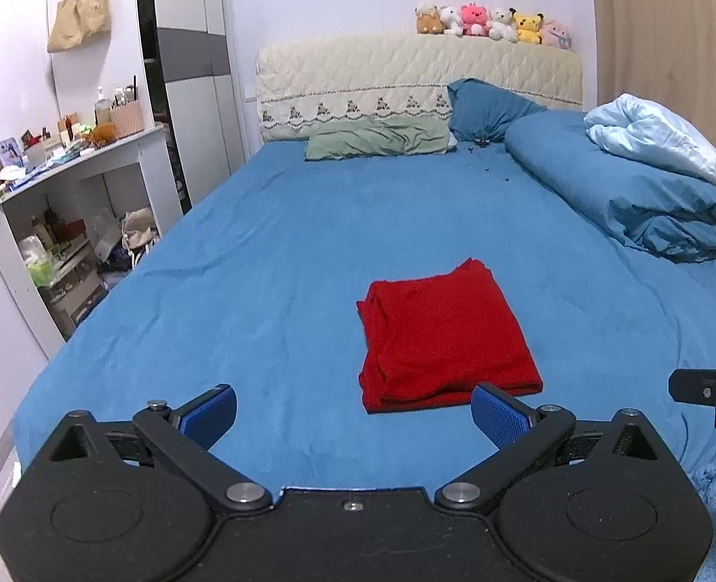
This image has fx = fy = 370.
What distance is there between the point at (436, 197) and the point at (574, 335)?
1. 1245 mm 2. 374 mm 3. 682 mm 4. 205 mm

3.

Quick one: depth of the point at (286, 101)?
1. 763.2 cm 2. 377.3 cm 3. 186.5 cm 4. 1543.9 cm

3.

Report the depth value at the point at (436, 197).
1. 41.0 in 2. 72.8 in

1.

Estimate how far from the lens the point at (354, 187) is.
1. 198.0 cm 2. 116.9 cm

2.

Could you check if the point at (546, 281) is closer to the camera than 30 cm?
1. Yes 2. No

2.

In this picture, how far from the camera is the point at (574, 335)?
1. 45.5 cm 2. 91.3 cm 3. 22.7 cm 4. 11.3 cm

1.

